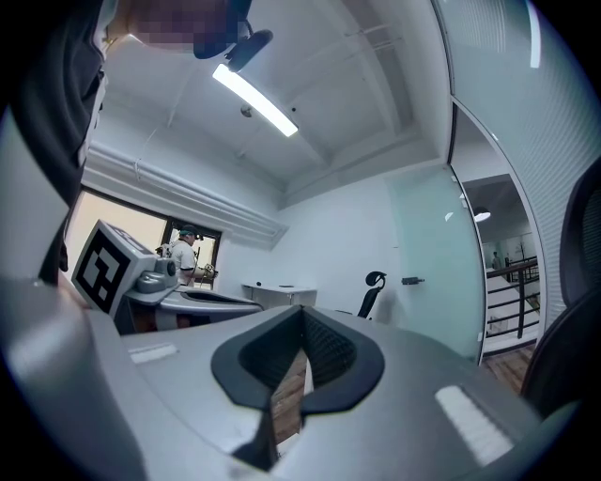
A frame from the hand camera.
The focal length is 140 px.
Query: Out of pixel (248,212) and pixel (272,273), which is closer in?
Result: pixel (248,212)
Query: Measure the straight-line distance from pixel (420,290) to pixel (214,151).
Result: 3.72 m
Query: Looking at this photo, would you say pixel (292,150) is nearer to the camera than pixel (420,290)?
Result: no
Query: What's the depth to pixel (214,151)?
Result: 2.10 m
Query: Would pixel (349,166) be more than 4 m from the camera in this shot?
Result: no
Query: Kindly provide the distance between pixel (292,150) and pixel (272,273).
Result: 2.46 m
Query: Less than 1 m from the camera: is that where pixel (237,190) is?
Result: no
